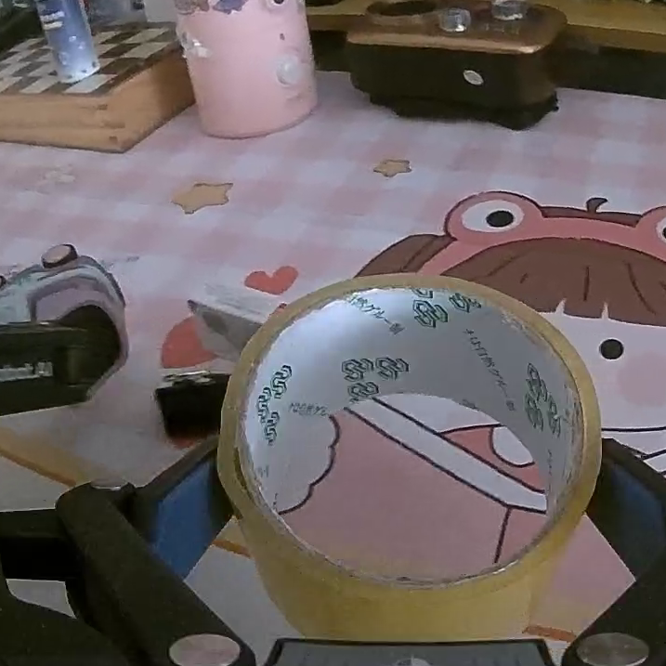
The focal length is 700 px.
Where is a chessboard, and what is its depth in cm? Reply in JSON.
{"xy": [17, 97], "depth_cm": 46.8}
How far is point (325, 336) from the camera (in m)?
0.153
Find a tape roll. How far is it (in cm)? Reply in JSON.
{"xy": [373, 335], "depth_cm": 15.9}
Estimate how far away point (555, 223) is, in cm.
33.0
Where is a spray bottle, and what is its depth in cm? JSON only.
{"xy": [58, 0], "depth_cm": 41.6}
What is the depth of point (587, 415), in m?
0.124
